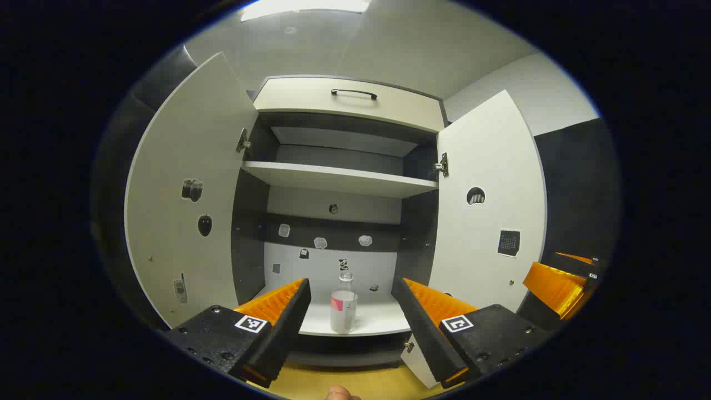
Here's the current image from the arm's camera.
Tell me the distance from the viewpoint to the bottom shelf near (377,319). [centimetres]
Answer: approximately 41.1 cm
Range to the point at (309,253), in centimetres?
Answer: approximately 59.1 cm
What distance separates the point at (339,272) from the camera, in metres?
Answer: approximately 0.593 m
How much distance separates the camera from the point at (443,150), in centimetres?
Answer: approximately 38.0 cm
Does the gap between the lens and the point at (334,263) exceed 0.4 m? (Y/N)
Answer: Y
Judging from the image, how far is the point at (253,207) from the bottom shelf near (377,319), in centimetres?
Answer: approximately 52.5 cm
